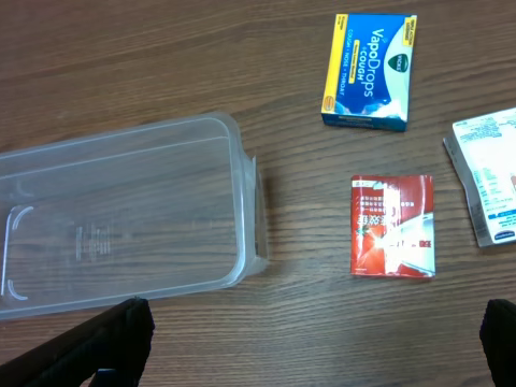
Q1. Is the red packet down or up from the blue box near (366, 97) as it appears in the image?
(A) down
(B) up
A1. (A) down

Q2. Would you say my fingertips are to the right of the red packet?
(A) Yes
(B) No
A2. (B) No

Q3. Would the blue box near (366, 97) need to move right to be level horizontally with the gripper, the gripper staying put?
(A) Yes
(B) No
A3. (B) No

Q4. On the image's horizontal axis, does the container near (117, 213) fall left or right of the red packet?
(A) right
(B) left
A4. (B) left

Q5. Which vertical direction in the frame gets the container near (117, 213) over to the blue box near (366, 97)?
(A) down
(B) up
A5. (B) up

